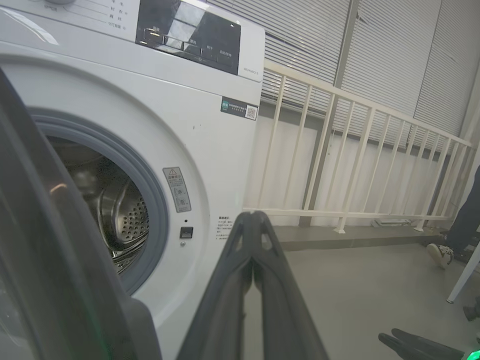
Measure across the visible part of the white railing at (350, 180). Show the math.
Real size ≈ 79.3 cm
Edges: (338, 231), (370, 100)
Apparent size = √((370 - 338)² + (231 - 100)²) = 135 px
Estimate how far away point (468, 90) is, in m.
1.78
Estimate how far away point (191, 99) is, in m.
0.36
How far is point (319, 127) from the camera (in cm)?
132.4
